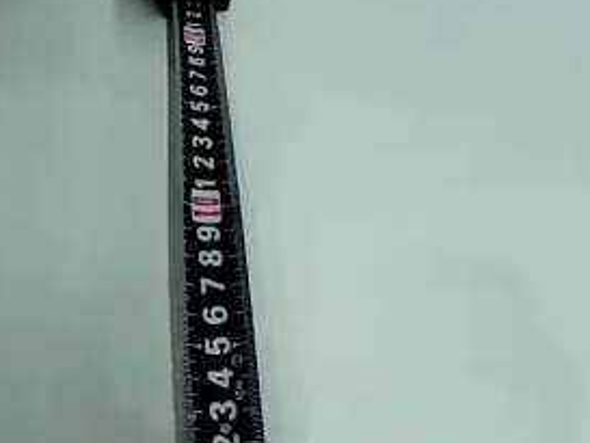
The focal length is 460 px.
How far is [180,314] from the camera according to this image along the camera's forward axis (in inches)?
5.69

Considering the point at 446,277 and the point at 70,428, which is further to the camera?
the point at 446,277

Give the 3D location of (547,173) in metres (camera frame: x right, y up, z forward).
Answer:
(0.124, 0.026, 0.199)

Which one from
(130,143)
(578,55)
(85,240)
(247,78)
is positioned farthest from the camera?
(578,55)

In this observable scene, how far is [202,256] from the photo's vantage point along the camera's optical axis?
14.9 cm

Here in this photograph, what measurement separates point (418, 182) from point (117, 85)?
14.3 centimetres

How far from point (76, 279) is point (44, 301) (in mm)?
15

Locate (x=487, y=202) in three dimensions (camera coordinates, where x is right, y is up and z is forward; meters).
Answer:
(0.083, 0.010, 0.186)

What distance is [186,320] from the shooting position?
13.7 centimetres

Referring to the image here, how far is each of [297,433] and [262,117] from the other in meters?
0.13

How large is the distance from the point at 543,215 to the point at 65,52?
0.814 feet

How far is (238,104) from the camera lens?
197 millimetres

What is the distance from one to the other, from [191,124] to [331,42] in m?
0.09

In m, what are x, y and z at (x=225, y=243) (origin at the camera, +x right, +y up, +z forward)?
(-0.023, -0.007, 0.153)

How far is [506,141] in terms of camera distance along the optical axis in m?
0.20

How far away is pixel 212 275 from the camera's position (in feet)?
0.48

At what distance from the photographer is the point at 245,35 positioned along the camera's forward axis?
221 mm

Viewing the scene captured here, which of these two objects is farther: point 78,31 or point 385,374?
point 78,31

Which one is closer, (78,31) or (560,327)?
(560,327)

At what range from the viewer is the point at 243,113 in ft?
0.64

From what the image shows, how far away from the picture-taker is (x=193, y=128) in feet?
0.58

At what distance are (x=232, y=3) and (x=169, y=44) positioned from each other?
1.96 inches

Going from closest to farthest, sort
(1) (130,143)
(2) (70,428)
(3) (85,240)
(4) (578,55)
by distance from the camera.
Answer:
(2) (70,428)
(3) (85,240)
(1) (130,143)
(4) (578,55)
